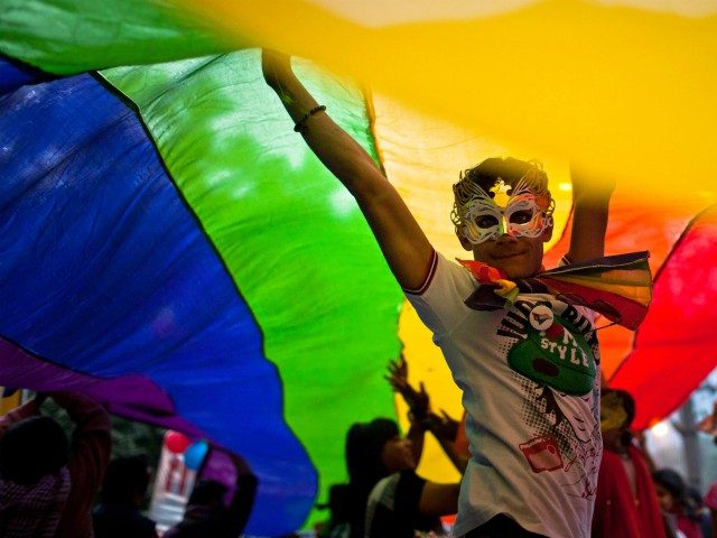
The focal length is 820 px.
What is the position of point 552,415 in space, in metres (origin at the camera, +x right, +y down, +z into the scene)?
(0.39, 0.29, 1.64)

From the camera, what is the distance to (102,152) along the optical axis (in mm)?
2361

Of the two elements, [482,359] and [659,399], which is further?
[659,399]

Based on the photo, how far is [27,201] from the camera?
91.2 inches

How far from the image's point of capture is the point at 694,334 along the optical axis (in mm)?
3744

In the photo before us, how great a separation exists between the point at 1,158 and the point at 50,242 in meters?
0.32

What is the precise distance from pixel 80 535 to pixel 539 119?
220 cm

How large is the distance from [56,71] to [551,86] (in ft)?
3.86

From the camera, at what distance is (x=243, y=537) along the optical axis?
464 centimetres

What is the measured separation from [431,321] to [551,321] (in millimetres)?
253

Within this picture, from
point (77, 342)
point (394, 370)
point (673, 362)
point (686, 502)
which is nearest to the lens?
point (77, 342)

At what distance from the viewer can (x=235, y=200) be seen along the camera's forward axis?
268cm

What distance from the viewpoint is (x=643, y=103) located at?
189 centimetres

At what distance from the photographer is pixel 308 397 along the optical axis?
150 inches

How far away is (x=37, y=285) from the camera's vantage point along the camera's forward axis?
8.13 ft

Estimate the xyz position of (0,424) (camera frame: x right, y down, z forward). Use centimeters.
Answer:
(-137, 59, 312)

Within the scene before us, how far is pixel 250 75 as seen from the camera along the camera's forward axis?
7.33ft

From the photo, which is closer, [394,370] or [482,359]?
[482,359]

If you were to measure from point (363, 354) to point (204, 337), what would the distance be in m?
0.85

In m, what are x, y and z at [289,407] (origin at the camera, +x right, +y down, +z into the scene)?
(-0.33, 0.66, 3.86)

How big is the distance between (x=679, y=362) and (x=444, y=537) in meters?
1.84

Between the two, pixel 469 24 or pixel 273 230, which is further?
pixel 273 230

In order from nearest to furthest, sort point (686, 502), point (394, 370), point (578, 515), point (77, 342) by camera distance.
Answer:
point (578, 515) < point (77, 342) < point (394, 370) < point (686, 502)
